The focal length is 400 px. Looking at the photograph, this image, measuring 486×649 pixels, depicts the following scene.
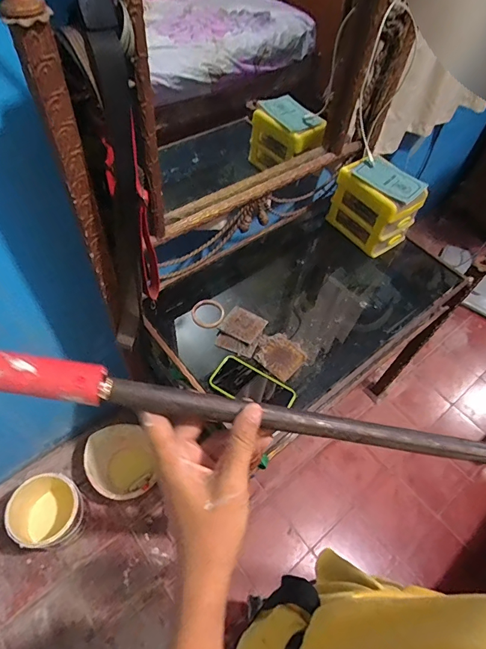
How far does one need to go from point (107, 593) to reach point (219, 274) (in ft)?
3.069

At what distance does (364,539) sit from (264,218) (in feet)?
3.395

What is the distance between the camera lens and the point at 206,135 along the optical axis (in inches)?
46.02

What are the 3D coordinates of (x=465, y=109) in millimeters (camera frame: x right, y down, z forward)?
(777, -748, 1394)

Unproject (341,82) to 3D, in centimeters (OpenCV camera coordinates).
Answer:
(21.3, -51.9, 85.9)

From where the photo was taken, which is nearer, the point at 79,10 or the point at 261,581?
the point at 79,10

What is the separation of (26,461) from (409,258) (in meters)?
1.259

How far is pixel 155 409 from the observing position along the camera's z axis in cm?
29.8

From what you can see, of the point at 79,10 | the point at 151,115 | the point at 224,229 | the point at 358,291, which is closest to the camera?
the point at 79,10

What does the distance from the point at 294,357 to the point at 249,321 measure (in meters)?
0.119

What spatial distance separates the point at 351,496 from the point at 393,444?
3.660 feet

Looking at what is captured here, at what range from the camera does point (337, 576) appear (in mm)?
544

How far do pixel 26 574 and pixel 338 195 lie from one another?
1.326m

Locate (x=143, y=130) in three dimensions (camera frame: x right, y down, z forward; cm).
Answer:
(-14.9, -29.1, 59.9)

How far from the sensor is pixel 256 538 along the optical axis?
4.012 ft

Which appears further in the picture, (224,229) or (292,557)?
(292,557)

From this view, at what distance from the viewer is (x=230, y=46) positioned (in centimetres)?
175.9

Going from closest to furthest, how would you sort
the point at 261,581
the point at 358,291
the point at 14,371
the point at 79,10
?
the point at 14,371, the point at 79,10, the point at 358,291, the point at 261,581

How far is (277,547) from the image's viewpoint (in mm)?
1217

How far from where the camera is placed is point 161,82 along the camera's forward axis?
1.651m

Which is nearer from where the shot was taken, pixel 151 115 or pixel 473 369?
pixel 151 115

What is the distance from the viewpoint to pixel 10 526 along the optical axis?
1059mm

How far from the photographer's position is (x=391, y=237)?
3.161 feet
